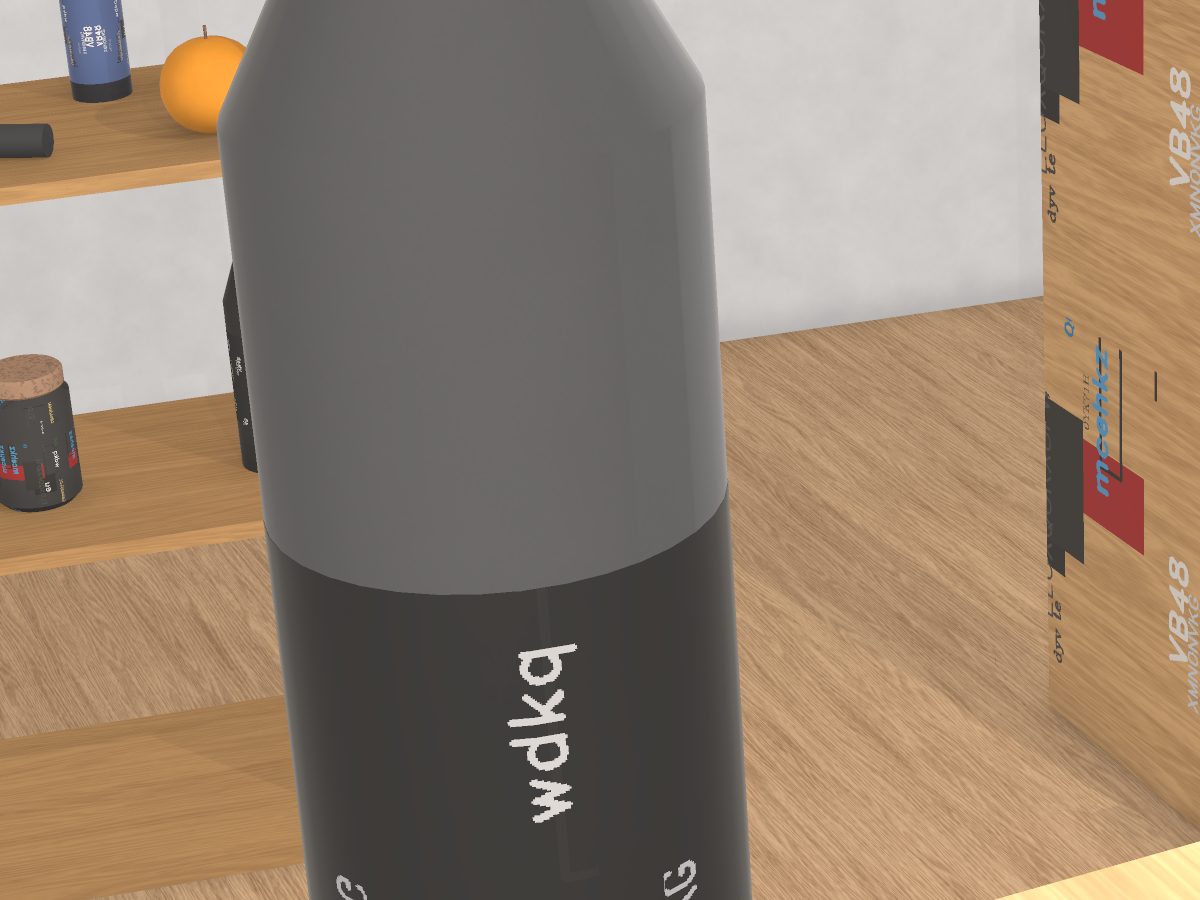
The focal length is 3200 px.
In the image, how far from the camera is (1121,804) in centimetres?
255.5

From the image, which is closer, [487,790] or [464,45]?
[464,45]

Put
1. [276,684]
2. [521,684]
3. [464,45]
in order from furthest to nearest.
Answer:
[276,684] → [521,684] → [464,45]

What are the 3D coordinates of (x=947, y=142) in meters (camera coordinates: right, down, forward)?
(0.382, -0.338, 3.511)

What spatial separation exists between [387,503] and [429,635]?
0.026 m

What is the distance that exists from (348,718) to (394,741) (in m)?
0.011

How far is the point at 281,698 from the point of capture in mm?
2796

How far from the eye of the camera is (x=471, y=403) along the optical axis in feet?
1.808

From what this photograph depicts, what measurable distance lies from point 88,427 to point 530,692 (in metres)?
2.104

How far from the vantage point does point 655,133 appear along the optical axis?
1.804 ft

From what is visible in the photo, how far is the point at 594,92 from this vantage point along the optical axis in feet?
1.782

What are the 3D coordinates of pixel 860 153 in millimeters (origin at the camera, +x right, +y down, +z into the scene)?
(285, -324, 3494)

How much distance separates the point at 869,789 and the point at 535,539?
207.2cm

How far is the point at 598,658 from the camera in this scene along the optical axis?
575mm

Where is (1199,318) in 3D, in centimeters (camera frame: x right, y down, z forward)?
(43.9, -9.6, 233.9)

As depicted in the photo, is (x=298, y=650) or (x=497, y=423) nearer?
(x=497, y=423)

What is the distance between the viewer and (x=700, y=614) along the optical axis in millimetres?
590

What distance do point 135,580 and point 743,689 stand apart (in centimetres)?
64.7

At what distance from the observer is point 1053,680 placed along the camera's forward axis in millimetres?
2691

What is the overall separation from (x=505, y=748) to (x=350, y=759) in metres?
0.032

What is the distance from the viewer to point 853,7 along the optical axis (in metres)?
3.429

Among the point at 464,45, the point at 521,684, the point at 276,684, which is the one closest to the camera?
the point at 464,45

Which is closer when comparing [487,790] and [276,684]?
[487,790]
